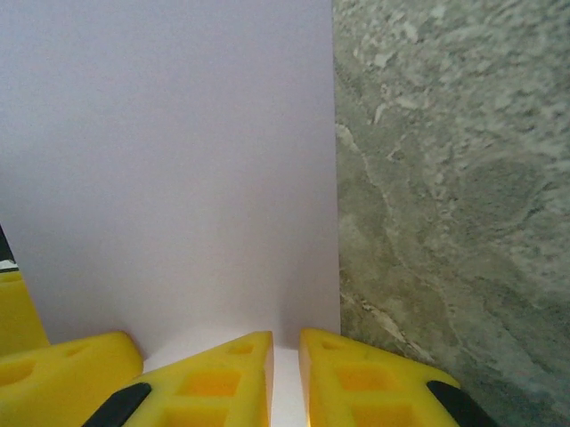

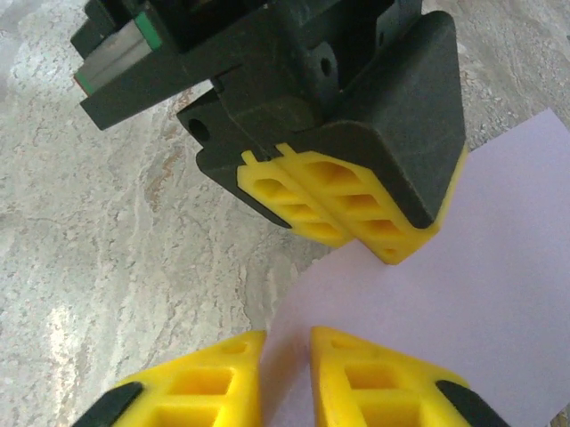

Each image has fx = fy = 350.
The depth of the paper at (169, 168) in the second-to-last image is 85mm.
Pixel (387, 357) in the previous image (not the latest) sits 73mm from the camera.
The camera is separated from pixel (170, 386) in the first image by 63mm.
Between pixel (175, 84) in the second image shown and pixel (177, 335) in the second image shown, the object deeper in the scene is pixel (177, 335) in the second image shown.
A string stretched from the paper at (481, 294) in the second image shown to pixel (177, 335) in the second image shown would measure 118mm.
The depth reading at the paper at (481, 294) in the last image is 134mm.
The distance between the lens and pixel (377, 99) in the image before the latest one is 60mm.
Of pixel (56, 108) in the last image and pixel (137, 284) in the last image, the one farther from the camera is pixel (56, 108) in the last image.
